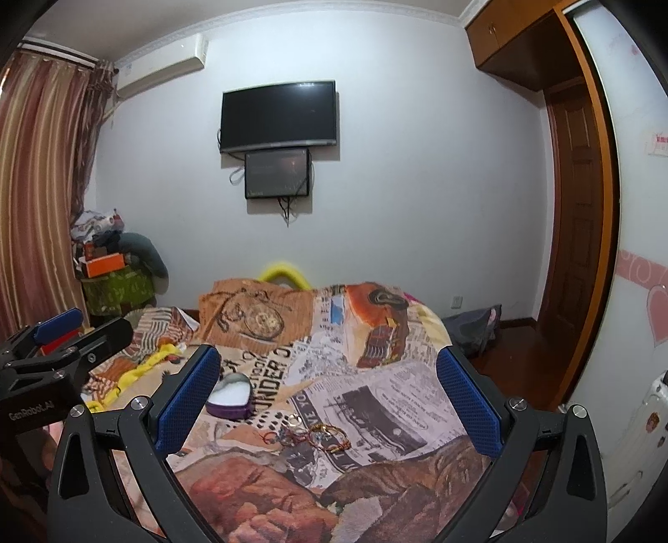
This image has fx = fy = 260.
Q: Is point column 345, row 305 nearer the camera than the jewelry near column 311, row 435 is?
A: no
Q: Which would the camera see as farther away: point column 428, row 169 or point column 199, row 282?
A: Point column 199, row 282 is further.
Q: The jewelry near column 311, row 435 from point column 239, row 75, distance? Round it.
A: Close to 1.9 meters.
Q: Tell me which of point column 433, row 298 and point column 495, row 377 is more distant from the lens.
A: It's point column 433, row 298.
